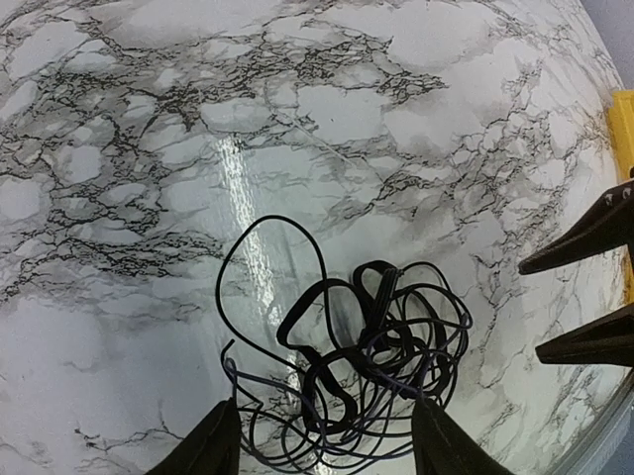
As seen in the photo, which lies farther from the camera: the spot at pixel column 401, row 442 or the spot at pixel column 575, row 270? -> The spot at pixel column 575, row 270
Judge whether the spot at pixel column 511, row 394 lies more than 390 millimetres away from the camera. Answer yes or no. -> No
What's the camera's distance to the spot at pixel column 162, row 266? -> 156 millimetres
